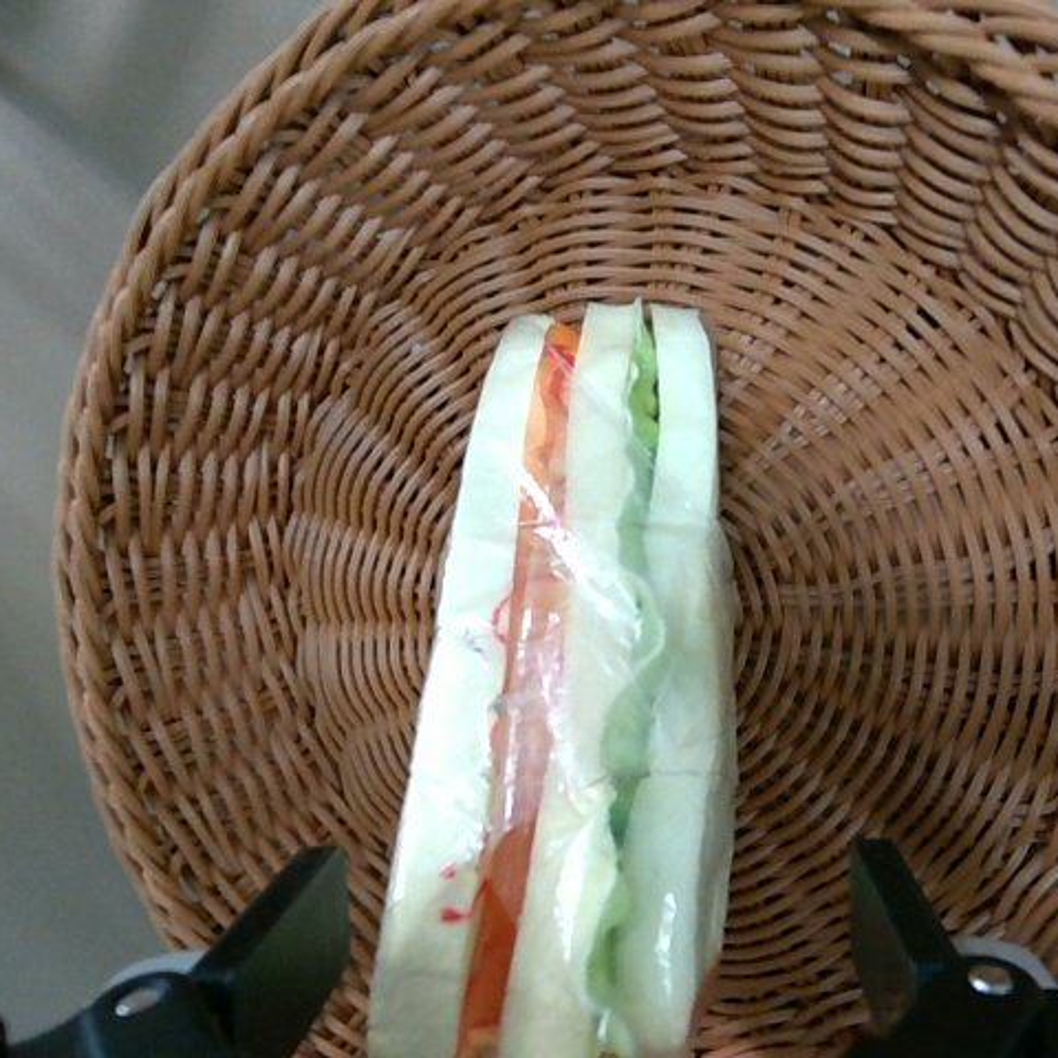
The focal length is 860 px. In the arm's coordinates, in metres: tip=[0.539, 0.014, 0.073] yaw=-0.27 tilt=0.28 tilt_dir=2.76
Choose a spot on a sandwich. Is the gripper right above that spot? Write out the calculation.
Sandwich: pixel (571, 752)
Spot straight below the gripper: (593, 815)
Gap right in the image ≈ 0.006 m, ignoring height (the point only appears left of the landing spot because of the viewpoint)
Gap up in the image ≈ 0.022 m
Image right, in the arm's axes = (cos(yaw), sin(yaw)) = (cos(-0.27), sin(-0.27)) = (0.964, -0.267)
Image up, in the arm's axes = (-sin(yaw), cos(yaw)) = (0.267, 0.964)
Move = gap right × image right + gap up × image up = 0.006 × (0.964, -0.267) + 0.022 × (0.267, 0.964) = (0.012, 0.020) m
Target = tip + move = (0.539, 0.014) + (0.012, 0.020) = (0.551, 0.034) m
Distance to move = √(0.012² + 0.020²) = 0.023 m
Lined up (within 0.02 m)? 0.023 ≥ 0.02, so no
